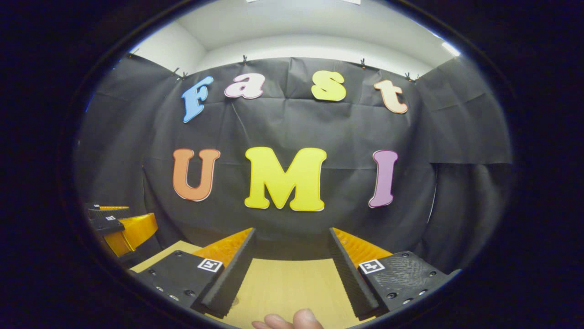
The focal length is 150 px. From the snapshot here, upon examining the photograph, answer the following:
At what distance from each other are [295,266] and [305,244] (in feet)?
0.584

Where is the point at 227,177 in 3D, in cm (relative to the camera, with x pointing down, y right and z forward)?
(4.2, -28.3, 59.8)

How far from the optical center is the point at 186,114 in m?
0.616

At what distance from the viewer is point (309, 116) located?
60.4cm

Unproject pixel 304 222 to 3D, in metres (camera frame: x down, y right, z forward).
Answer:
(0.253, 0.049, 0.567)

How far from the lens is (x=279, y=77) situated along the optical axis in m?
0.617

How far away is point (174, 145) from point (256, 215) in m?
0.621

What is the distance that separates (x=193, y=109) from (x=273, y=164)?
23.07 inches

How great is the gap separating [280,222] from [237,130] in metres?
0.490

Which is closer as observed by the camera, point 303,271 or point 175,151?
point 303,271

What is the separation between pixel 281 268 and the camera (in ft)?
1.814

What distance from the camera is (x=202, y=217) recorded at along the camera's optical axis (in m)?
0.576

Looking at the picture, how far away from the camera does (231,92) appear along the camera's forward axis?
61.7 cm

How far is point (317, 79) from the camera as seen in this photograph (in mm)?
611

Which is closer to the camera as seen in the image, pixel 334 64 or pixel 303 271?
pixel 303 271

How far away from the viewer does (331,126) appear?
0.596 metres
